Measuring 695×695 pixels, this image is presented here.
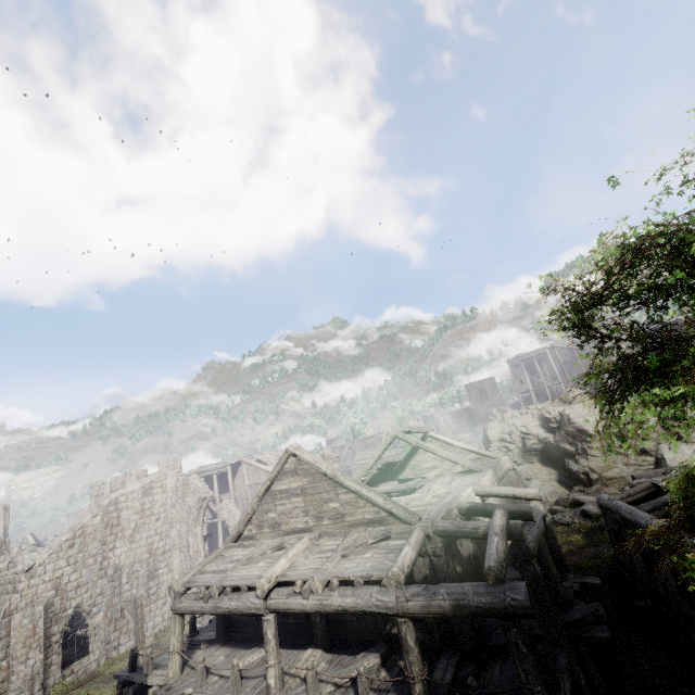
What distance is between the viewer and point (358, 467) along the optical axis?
51.8 meters

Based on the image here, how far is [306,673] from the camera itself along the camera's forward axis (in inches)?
348

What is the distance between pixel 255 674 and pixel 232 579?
2.62 meters

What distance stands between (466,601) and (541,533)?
182 inches

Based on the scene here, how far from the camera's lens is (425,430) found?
23969mm

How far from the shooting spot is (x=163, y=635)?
919 inches

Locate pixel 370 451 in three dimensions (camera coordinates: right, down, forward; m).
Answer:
(3.55, 15.76, 52.81)

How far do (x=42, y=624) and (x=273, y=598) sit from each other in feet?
64.2

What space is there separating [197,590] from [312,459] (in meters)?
16.1

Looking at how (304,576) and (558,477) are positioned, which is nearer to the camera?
(304,576)

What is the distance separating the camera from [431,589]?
313 inches

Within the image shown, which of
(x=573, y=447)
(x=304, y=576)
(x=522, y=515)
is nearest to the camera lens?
(x=304, y=576)

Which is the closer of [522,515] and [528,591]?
[528,591]

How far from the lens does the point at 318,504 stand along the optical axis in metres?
12.3

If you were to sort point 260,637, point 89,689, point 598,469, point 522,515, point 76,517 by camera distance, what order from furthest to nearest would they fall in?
point 76,517, point 598,469, point 89,689, point 260,637, point 522,515

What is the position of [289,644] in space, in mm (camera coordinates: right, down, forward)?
(-1929, 9862, 11539)

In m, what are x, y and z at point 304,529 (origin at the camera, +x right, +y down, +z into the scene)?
(-1.54, 6.54, 12.49)

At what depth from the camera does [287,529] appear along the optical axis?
12.9 m

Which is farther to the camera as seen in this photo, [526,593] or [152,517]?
[152,517]

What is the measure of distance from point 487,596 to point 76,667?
26.6 meters

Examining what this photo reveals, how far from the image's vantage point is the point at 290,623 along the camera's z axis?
1173cm

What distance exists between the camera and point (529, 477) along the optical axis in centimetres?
2800

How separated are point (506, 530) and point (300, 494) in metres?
7.05
